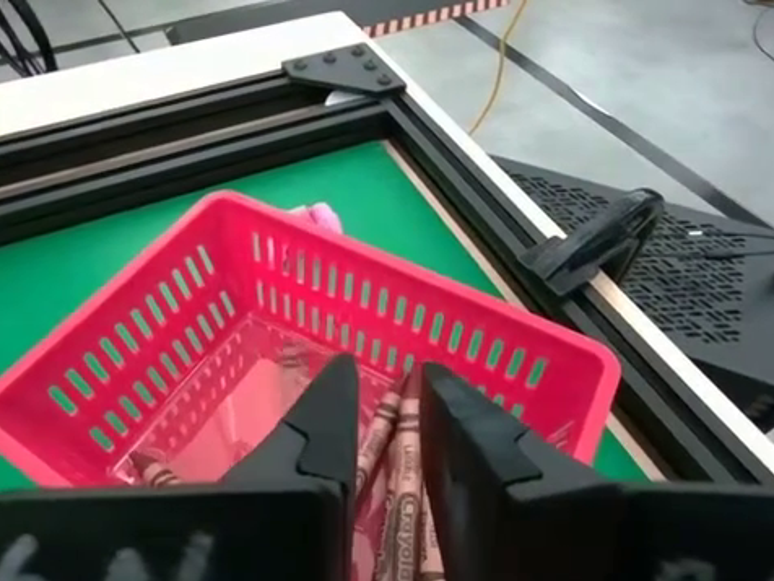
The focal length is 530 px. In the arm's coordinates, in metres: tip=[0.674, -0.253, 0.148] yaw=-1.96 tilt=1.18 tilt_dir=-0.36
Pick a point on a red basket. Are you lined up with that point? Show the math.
Red basket: pixel (304, 349)
Going straight down, the gripper lands at: (393, 529)
Error right in the picture ~ -0.031 m
Error up in the picture ~ 0.079 m
Picture right, in the arm's axes = (cos(yaw), sin(yaw)) = (cos(-1.96), sin(-1.96)) = (-0.379, -0.925)
Picture up, in the arm's axes = (-sin(yaw), cos(yaw)) = (0.925, -0.379)
Move = error right * picture right + error up * picture up = -0.031 * (-0.379, -0.925) + 0.079 * (0.925, -0.379) = (0.085, -0.001) m
Goal = tip + move = (0.674, -0.253) + (0.085, -0.001) = (0.759, -0.254) m
Distance to move = sqrt(0.085**2 + (-0.001)**2) = 0.085 m
Lined up (within 0.02 m)? 0.085 >= 0.02, so no
